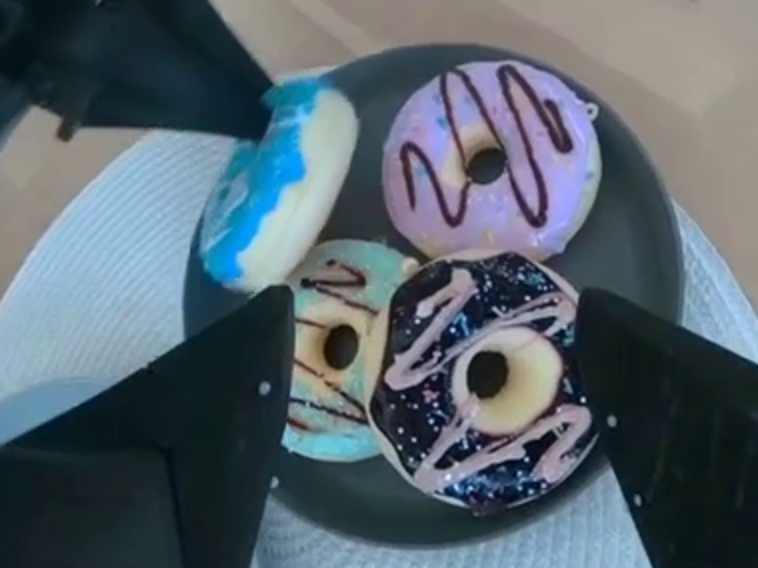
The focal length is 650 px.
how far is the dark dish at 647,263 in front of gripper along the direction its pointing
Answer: 11.7 centimeters more.
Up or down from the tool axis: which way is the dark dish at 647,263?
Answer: You'd move down.
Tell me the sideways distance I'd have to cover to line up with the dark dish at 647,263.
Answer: Just about 8.4 centimeters right.
